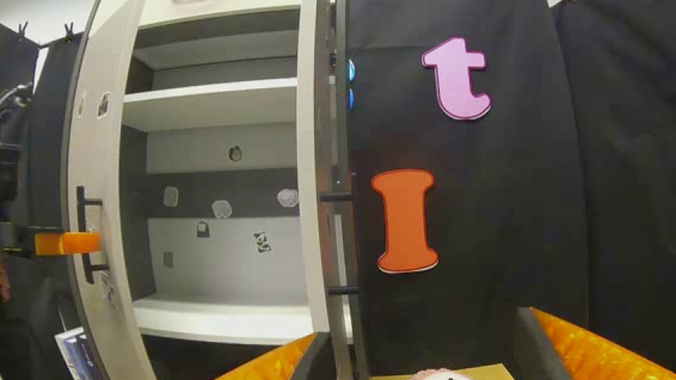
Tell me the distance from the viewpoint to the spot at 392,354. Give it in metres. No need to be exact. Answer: It's roughly 0.92 metres from the lens.
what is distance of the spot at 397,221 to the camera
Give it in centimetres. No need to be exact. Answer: Close to 92 centimetres.
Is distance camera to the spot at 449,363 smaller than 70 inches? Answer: Yes
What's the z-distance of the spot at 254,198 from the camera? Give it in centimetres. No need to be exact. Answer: 80 centimetres from the camera.
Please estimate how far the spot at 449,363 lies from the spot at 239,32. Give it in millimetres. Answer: They're about 1003 millimetres apart.
